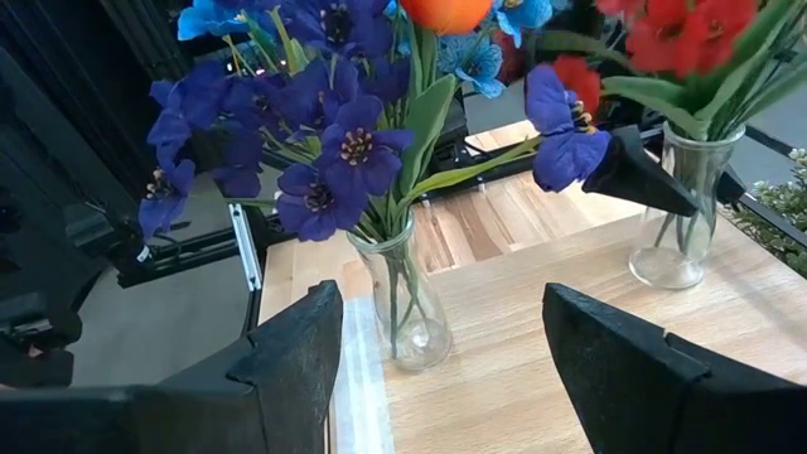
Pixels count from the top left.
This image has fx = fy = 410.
The bloom @ <318, 212> — how much sideways and how much up or down to line up?

4.7 centimeters to the left, 0.5 centimeters up

To reach the orange flower @ <460, 19>, how far do I go left or right, up or down, forward or back?

0.6 centimeters to the right, 7.3 centimeters up, 6.0 centimeters forward

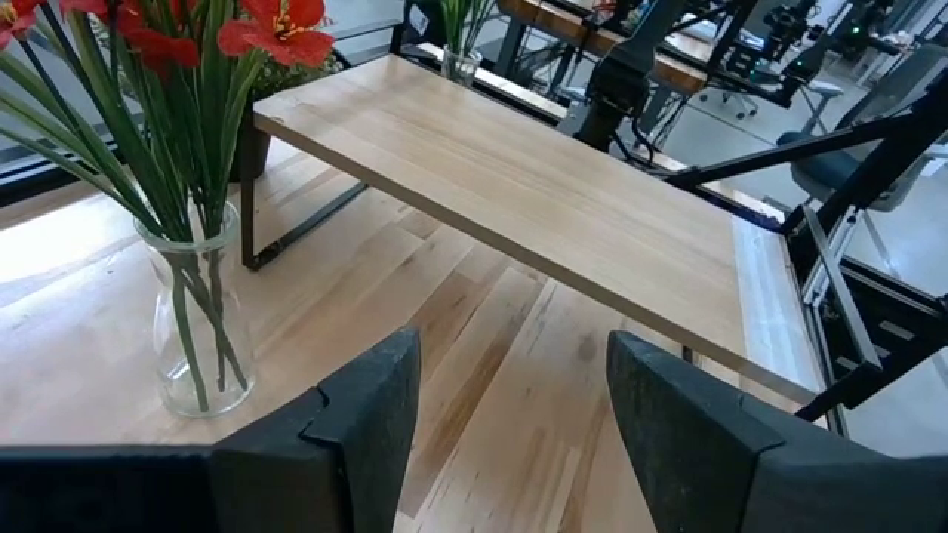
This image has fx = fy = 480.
The bloom @ <277, 30> — how much sideways and how much up or down to line up?

7.8 centimeters to the left, 7.7 centimeters up

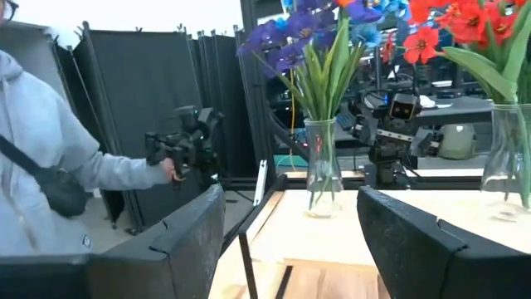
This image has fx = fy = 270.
The bloom @ <421, 42> — how much sideways and how much up or down to line up?

14.4 centimeters to the right, 6.2 centimeters up

